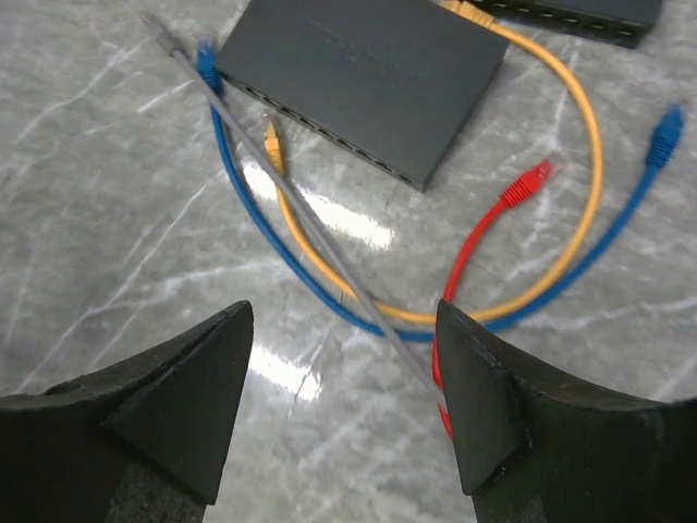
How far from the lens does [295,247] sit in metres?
0.286

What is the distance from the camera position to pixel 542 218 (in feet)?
0.868

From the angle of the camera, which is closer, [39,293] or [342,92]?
[342,92]

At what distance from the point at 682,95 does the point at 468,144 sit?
130 mm

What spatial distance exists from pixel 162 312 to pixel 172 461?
23.0 centimetres

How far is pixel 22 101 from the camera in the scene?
324 millimetres

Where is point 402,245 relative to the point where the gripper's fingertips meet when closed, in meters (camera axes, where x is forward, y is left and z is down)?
(0.127, -0.035, -0.027)

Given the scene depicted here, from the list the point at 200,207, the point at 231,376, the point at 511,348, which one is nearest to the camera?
the point at 511,348

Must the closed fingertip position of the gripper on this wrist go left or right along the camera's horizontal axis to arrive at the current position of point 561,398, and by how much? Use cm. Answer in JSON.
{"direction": "right", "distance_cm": 3.8}

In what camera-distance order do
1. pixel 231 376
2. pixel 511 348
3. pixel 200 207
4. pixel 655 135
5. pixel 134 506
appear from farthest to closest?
pixel 200 207
pixel 655 135
pixel 231 376
pixel 511 348
pixel 134 506

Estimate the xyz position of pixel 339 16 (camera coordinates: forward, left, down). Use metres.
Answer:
(0.265, 0.011, -0.151)

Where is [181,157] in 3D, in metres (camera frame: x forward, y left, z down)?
(0.302, 0.124, -0.072)

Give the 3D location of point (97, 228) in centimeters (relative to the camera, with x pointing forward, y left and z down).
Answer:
(30.8, 18.7, -2.2)

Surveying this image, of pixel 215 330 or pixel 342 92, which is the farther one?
pixel 342 92

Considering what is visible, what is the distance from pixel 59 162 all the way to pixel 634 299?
0.403 metres

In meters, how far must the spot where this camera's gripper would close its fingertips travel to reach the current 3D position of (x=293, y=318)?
0.140

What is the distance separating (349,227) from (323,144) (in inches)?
2.31

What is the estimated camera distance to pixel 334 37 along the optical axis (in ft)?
0.870

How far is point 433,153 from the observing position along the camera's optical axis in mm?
252

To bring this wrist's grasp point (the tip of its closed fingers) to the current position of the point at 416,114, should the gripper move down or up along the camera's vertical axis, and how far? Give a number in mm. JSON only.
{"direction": "up", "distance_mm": 104}

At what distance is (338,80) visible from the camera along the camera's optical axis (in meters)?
0.263

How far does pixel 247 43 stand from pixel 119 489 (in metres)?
0.271

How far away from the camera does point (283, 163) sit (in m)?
0.291

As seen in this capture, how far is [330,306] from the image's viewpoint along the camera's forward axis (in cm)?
27.4

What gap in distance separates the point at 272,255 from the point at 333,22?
153mm

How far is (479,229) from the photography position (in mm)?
259
